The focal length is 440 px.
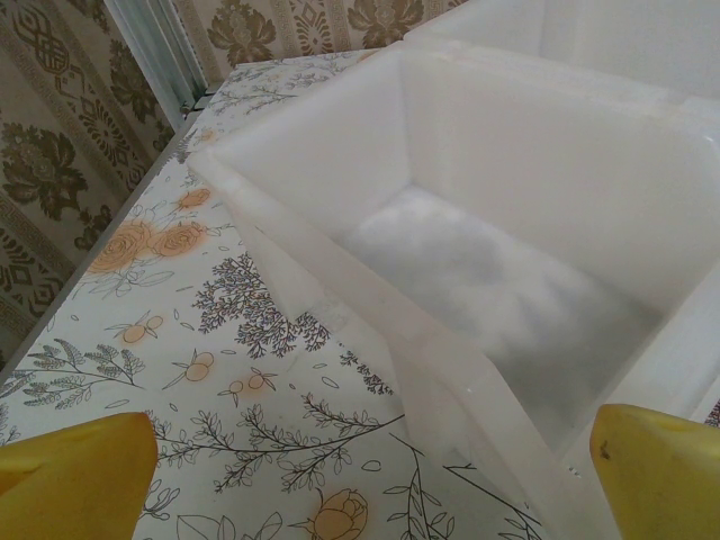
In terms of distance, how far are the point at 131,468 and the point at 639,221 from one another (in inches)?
7.03

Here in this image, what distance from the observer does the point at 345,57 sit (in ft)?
1.32

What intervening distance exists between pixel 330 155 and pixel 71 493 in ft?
0.55

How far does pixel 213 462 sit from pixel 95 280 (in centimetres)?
14.7

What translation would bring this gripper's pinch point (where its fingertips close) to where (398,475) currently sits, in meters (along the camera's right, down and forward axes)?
(0.011, 0.039, 0.062)

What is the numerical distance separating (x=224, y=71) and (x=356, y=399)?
0.41 meters

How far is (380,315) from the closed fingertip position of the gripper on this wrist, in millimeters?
27

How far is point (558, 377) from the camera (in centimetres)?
16.9

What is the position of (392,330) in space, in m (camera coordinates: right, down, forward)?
(0.007, 0.014, 0.105)

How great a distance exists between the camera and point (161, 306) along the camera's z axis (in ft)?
0.76

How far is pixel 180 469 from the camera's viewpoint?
6.72 inches

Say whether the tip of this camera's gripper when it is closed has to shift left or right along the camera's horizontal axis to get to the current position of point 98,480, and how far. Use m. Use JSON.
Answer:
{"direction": "left", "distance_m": 0.049}

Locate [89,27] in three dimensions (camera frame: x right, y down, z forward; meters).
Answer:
(-0.228, -0.202, 0.361)

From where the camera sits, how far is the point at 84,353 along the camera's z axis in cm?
21.9

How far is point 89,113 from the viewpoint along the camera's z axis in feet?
1.19

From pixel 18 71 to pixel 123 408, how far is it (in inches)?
10.44

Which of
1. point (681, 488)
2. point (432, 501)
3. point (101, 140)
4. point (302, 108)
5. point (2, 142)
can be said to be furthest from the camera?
point (101, 140)

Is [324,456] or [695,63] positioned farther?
[695,63]

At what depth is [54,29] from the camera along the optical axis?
0.33m

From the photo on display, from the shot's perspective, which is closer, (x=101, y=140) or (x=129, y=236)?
(x=129, y=236)

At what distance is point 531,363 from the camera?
0.17 m

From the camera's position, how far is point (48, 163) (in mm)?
325

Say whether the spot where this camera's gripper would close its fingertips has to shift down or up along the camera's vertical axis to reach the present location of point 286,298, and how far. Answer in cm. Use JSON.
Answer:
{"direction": "up", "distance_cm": 2.2}

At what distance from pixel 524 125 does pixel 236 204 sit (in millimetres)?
119

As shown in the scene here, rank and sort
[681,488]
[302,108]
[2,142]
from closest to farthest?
[681,488]
[302,108]
[2,142]

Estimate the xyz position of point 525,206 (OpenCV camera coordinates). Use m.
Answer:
(0.076, -0.030, 0.204)
